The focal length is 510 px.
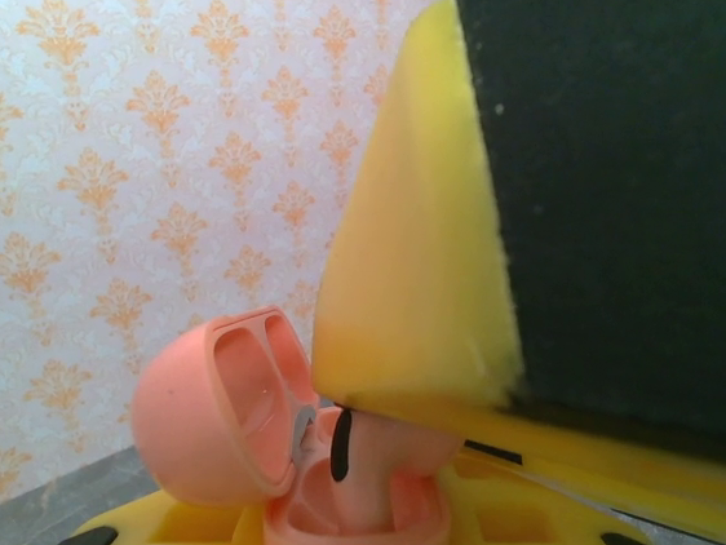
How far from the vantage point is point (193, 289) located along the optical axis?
0.547 metres

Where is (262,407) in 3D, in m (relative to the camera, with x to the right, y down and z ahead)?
(-0.014, 0.019, 0.071)

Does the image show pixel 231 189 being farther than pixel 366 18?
No

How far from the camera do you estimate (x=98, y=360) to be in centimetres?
49.7

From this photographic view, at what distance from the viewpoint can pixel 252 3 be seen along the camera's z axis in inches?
20.19

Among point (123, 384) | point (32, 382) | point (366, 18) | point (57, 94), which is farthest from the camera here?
point (366, 18)

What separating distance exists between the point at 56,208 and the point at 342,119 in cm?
33.3

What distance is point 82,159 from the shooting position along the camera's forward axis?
0.446m

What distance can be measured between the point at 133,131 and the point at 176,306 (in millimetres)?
183

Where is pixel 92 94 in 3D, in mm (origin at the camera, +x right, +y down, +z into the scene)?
(-237, -155, 439)

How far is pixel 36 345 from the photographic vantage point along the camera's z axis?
0.457 m

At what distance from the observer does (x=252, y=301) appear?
0.601 m

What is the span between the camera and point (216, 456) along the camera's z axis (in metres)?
0.052

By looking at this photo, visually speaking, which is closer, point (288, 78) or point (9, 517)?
point (9, 517)

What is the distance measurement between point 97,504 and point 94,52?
40.8cm

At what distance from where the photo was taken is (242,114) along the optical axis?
53.6 cm

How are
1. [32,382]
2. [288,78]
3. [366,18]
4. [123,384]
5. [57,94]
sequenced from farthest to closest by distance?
[366,18] > [288,78] > [123,384] > [32,382] > [57,94]

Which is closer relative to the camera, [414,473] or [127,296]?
[414,473]

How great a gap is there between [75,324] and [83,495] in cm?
16.4

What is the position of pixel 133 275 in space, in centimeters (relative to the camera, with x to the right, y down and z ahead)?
(-23.0, 0.3, 50.1)

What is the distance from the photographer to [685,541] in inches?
16.24

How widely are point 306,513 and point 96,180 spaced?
47.9 centimetres

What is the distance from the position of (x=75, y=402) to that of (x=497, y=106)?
56.2 cm
